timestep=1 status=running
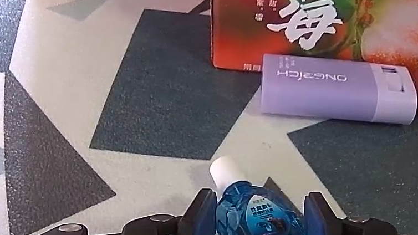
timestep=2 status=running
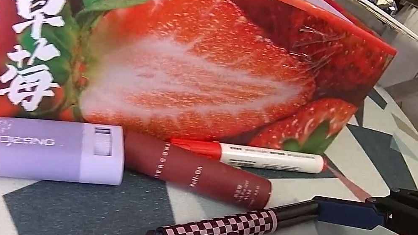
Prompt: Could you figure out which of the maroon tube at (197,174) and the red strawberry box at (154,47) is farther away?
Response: the maroon tube

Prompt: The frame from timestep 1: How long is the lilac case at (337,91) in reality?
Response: 0.087 m

